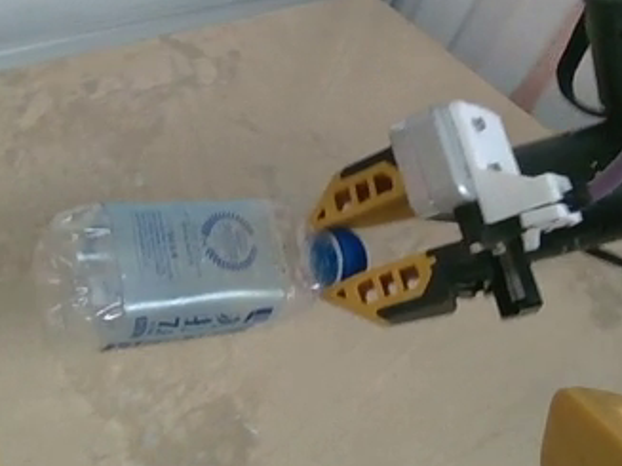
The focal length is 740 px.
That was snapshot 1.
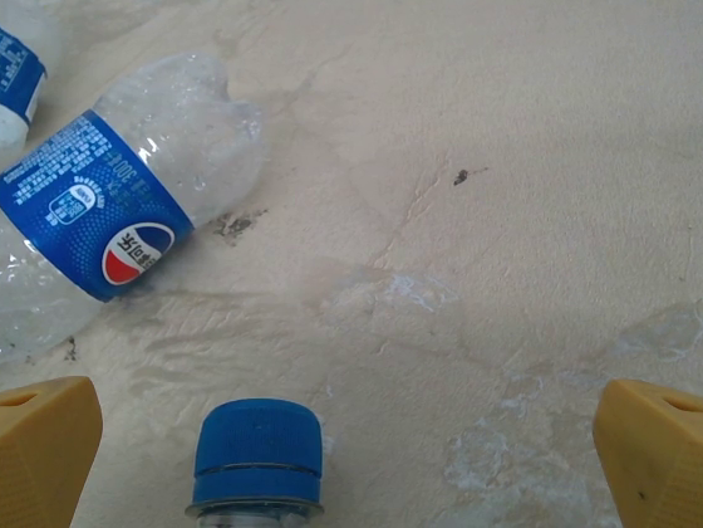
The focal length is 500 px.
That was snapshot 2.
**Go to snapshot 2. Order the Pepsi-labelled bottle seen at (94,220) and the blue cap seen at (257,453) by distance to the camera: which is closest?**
the blue cap

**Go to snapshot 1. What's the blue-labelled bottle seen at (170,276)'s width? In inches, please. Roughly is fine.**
2 in

